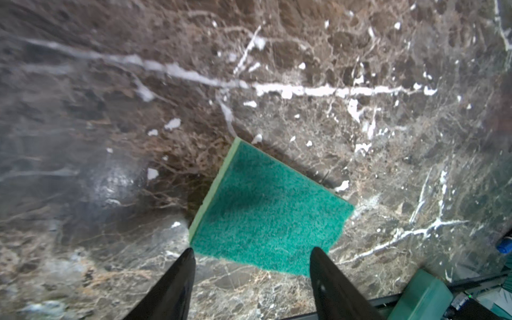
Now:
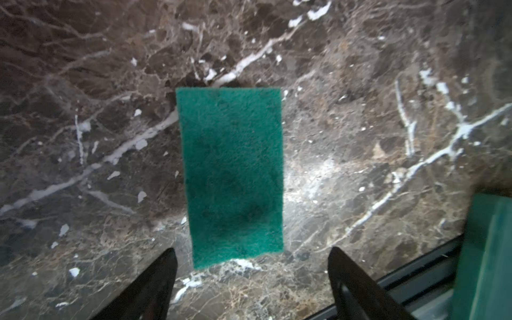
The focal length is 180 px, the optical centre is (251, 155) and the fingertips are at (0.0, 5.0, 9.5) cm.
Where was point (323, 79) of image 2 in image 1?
[406, 137]
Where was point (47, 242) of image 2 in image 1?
[147, 125]
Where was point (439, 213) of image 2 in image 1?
[399, 272]
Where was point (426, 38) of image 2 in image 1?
[455, 152]
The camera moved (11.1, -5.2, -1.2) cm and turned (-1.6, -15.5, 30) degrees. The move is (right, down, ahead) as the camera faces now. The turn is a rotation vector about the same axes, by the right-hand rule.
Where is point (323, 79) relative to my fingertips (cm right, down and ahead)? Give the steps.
Same point in image 1: (406, 137)
Lens distortion: small
With the camera's turn undone = (406, 137) rotated by (1.6, 15.5, -30) degrees = (473, 9)
Parallax in x = 473 − 323 = 150 px
Pixels from centre = 473 − 251 = 222 px
Depth = (focal length × move right − pixels from centre × move ahead) / parallax = (180 × 11.1 − 222 × (-1.2)) / 150 = (1998 − (-266.4)) / 150 = 2264.4 / 150 = 15.1 cm
Right of the camera ≈ 6.1 cm
Down from the camera ≈ -6.0 cm
Offset = (right, down, depth) − fingertips = (6.1, -6.0, 15.1) − (0.0, 5.0, 9.5) = (6.1, -11.0, 5.6) cm
Would the fingertips close on that exact spot? no
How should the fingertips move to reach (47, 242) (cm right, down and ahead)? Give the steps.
Same point in image 1: (147, 125)
Lens distortion: small
With the camera's turn undone = (147, 125) rotated by (1.6, 15.5, -30) degrees = (200, 162)
Parallax in x = 200 − 47 = 153 px
Pixels from centre = 200 − 251 = -51 px
Depth = (focal length × move right − pixels from centre × move ahead) / parallax = (180 × 11.1 − (-51) × (-1.2)) / 153 = (1998 − 61.2) / 153 = 1936.8 / 153 = 12.7 cm
Right of the camera ≈ -14.5 cm
Down from the camera ≈ 5.8 cm
Offset = (right, down, depth) − fingertips = (-14.5, 5.8, 12.7) − (0.0, 5.0, 9.5) = (-14.5, 0.8, 3.2) cm
Would the fingertips close on that exact spot? no
